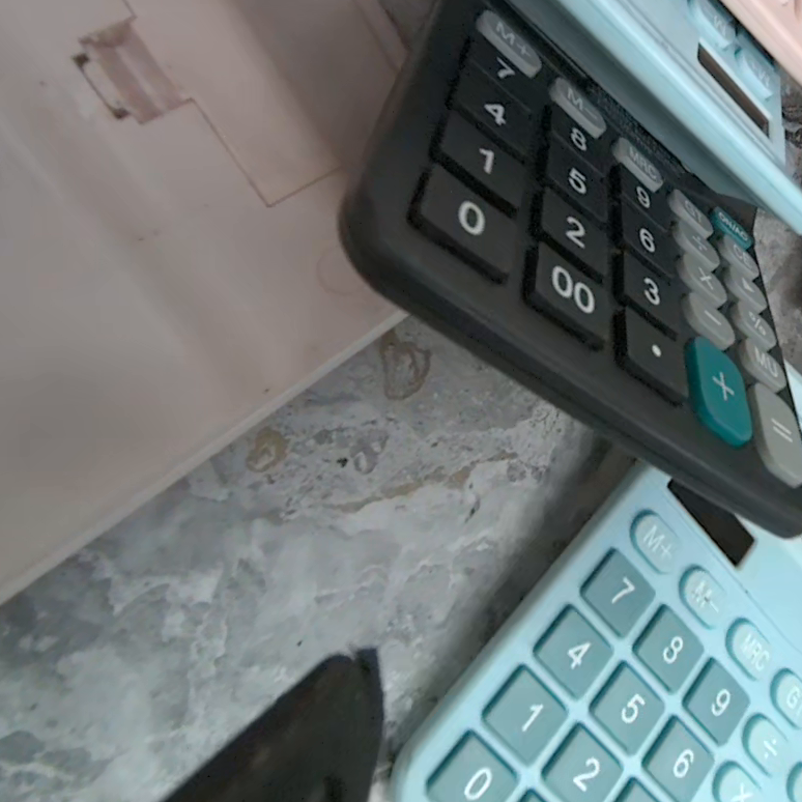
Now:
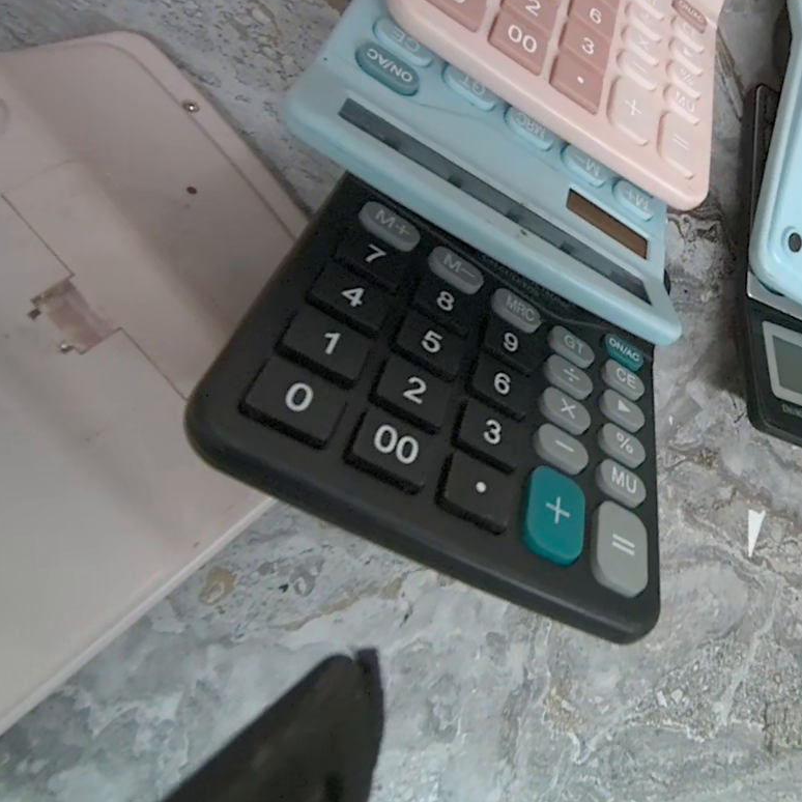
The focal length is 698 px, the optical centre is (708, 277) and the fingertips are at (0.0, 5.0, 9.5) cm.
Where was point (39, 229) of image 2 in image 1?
out of view
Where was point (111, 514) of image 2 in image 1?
[162, 340]
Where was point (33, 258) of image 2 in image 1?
out of view
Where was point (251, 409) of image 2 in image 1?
[425, 223]
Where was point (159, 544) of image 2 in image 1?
[220, 386]
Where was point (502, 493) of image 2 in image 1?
[674, 360]
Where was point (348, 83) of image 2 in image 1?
out of view
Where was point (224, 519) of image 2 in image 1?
[302, 364]
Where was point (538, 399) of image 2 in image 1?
[678, 264]
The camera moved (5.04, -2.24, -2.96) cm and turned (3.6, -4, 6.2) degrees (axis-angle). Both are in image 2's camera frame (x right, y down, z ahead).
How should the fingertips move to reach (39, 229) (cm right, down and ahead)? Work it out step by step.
Same point in image 1: out of view, so can't triangulate
Depth ~ 15.5 cm
Right of the camera = (x - centre x) * depth / focal length = (39 - 708) * 15.5 / 698 = -14.9 cm
Down from the camera = (y - centre y) * depth / focal length = (229 - 277) * 15.5 / 698 = -1.1 cm
From the fingertips = (right, down, depth) - fingertips = (-14.9, -1.1, 15.5) - (0.0, 5.0, 9.5) = (-14.9, -6.1, 6.0) cm
If I closed now, would that point be between the fingertips? no
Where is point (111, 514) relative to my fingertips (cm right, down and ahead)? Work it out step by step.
Same point in image 1: (162, 340)
Lens distortion: small
Without the rotation = (162, 340) rotated by (-3.6, 4, -6.2) degrees = (243, 434)
Shift in x = 243 - 111 = 132 px
Pixels from centre = 243 - 708 = -465 px
Depth = (focal length * move right - pixels from centre * move ahead) / shift = (698 * 5.04 - (-465) * (-2.96)) / 132 = (3517.92 - 1376.4) / 132 = 2141.52 / 132 = 16.2 cm
Right of the camera ~ -13.9 cm
Down from the camera ~ 5.1 cm
From the fingertips = (right, down, depth) - fingertips = (-13.9, 5.1, 16.2) - (0.0, 5.0, 9.5) = (-13.9, 0.1, 6.7) cm
If I closed now, would that point be between the fingertips? no
